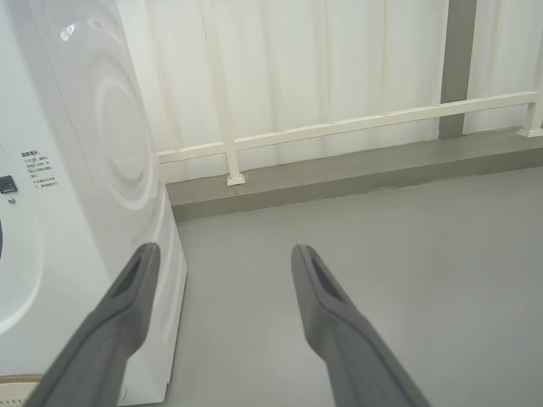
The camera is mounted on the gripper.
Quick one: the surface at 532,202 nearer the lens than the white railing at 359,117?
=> Yes.
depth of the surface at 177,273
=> That's 0.83 m.
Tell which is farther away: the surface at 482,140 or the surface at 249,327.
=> I think the surface at 482,140.
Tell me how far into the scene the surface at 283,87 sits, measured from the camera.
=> Estimated at 1.31 m.
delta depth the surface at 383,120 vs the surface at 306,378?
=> Roughly 0.73 m.
